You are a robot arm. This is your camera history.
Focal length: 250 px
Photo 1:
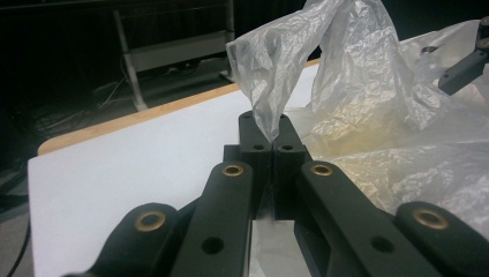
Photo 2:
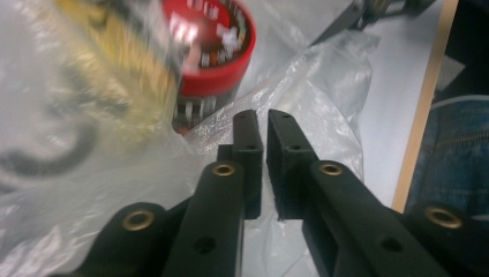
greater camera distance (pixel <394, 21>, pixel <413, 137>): pixel <394, 21>
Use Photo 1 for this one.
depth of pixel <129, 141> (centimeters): 36.2
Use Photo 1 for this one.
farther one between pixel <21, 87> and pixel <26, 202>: pixel <21, 87>
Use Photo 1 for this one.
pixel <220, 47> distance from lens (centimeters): 192.8
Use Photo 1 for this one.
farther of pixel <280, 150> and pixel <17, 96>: pixel <17, 96>
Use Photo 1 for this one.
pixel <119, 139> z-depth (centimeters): 36.5
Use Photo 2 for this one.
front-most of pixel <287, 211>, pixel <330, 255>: pixel <330, 255>
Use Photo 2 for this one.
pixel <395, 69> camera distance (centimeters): 26.8
